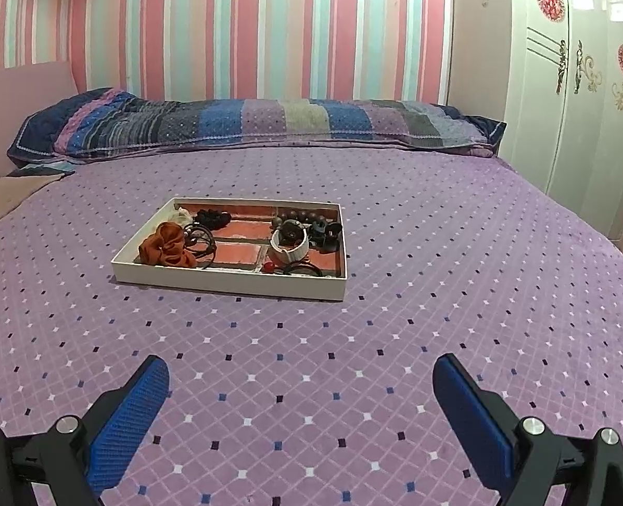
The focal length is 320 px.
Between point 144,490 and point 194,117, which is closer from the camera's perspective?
point 144,490

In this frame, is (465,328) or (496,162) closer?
(465,328)

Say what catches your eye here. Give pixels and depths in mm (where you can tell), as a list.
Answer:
- shallow white tray (225, 287): 400 mm
- orange scrunchie (165, 245): 398 mm
- white bangle (290, 244)
- white wardrobe (574, 93)

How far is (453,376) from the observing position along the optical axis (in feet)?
0.306

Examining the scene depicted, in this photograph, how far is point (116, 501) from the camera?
0.520 ft

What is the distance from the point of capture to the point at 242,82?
1.564 m

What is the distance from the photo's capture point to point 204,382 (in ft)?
0.916

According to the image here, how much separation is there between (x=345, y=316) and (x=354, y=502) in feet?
0.725

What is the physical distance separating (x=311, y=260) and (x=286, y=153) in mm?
669

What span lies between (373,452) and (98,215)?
696 mm

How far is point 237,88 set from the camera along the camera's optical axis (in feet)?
5.180

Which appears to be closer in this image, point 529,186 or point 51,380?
point 51,380

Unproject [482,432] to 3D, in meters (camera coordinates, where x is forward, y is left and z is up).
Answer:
(0.070, -0.048, -0.049)

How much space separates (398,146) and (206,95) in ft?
3.611

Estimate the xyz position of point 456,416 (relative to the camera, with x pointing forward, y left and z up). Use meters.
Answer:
(0.087, -0.048, -0.052)

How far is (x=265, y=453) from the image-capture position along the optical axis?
0.221m

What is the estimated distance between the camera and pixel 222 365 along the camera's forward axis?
11.82 inches

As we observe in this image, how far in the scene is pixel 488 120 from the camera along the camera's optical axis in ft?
4.133
